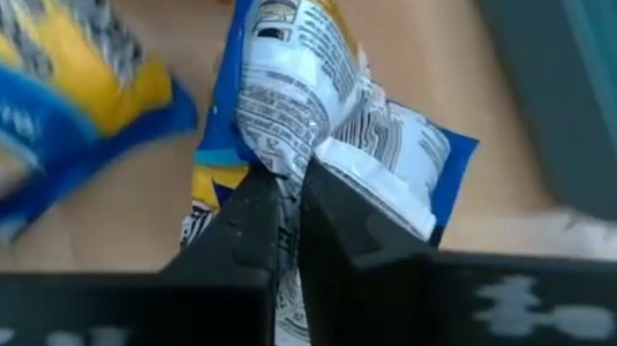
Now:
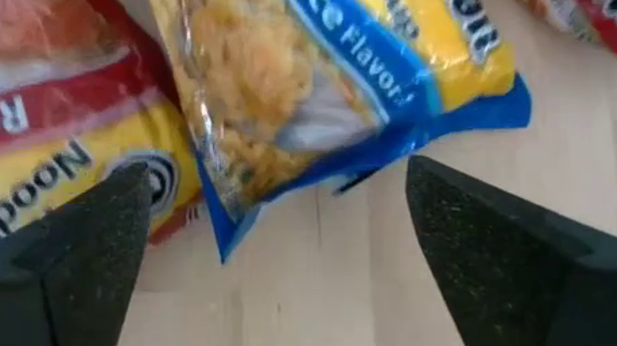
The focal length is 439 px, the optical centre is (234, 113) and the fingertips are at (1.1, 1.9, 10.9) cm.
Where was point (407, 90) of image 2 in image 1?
[52, 127]
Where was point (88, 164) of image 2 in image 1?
out of view
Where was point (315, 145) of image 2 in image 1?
out of view
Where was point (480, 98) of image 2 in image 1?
[142, 115]
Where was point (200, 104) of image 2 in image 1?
out of view
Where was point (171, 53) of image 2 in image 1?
out of view
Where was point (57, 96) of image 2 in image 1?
out of view
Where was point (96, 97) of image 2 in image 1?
out of view
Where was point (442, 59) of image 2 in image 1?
[85, 88]
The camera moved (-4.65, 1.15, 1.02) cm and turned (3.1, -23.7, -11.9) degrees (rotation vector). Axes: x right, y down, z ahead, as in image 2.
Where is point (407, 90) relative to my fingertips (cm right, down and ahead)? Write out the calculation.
Same point in image 1: (52, 127)
Lens distortion: small
With the camera's turn undone = (52, 127) rotated by (-3.1, 23.7, 11.9) degrees = (240, 132)
Shift in x = 240 - 407 = -167 px
Pixels from centre = 240 - 234 = 6 px
Depth = (focal length * move right - pixels from centre * move ahead) / shift = (439 * (-4.65) - 6 * 1.02) / (-167) = (-2041.35 - 6.12) / (-167) = -2047.47 / (-167) = 12.3 cm
Right of the camera = (x - centre x) * depth / focal length = (407 - 234) * 12.3 / 439 = 4.8 cm
Down from the camera = (y - centre y) * depth / focal length = (90 - 113) * 12.3 / 439 = -0.6 cm
From the fingertips = (right, down, depth) - fingertips = (4.8, -0.6, 12.3) - (1.1, 1.9, 10.9) = (3.7, -2.5, 1.4) cm
Between the fingers? no
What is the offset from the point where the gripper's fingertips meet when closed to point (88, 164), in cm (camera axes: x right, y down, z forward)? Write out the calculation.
Same point in image 1: out of view, so can't triangulate
Depth by eye ≈ 11.0 cm
Right of the camera = (x - centre x) * depth / focal length = (88 - 234) * 11.0 / 439 = -3.7 cm
Down from the camera = (y - centre y) * depth / focal length = (164 - 113) * 11.0 / 439 = 1.3 cm
From the fingertips = (right, down, depth) - fingertips = (-3.7, 1.3, 11.0) - (1.1, 1.9, 10.9) = (-4.8, -0.6, 0.1) cm
Between the fingers? maybe
